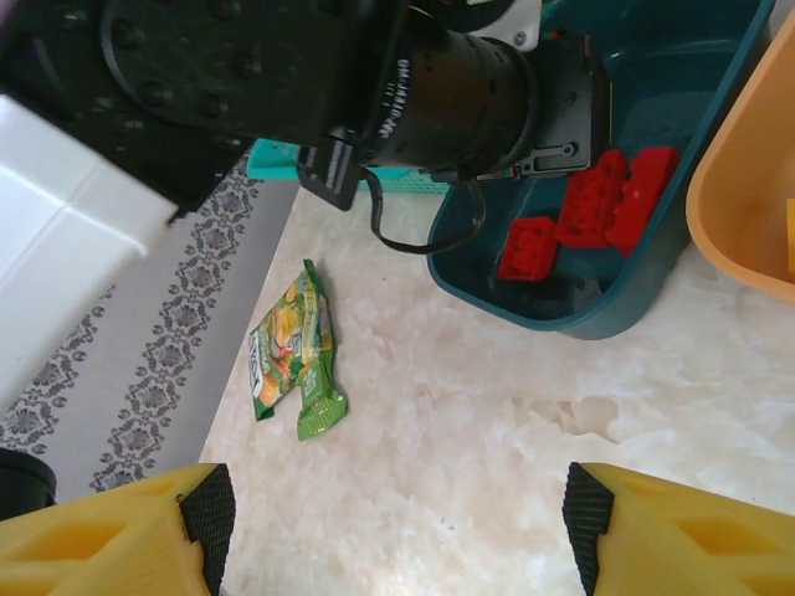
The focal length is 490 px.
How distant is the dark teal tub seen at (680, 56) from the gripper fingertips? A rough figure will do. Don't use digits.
Three hundred eighty-one millimetres
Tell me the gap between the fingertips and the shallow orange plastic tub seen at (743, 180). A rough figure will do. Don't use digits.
Two hundred sixty millimetres
